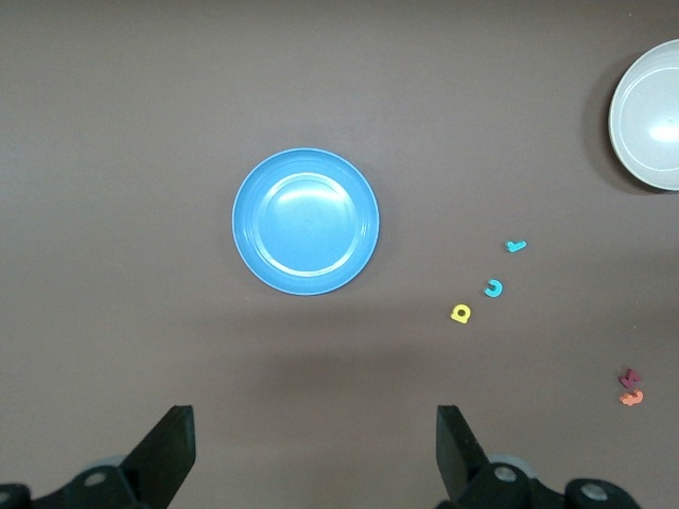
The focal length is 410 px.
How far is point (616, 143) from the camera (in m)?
0.557
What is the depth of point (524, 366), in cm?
60.4
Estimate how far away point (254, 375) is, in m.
0.599
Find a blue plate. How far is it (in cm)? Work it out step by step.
Pixel: (305, 207)
Opposite edges: (232, 221), (378, 221)
Span in pixels = 378 - 232 = 146 px
True span ~ 19.6 cm
Depth = focal length * true span / span in pixels = 410 * 19.6 / 146 = 55.0 cm
